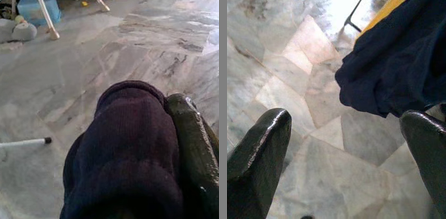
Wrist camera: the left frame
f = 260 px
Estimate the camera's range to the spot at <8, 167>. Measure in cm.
The spot at <8, 167> sits about 114.1 cm away.
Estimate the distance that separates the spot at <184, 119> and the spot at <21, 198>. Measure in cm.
The distance is about 107.5 cm.
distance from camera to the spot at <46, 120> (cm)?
Close to 130.0 cm.
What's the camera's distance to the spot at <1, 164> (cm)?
Somewhere near 115.7 cm.
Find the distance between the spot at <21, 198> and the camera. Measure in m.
Roughly 1.037 m from the viewpoint.
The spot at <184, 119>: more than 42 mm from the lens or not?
yes
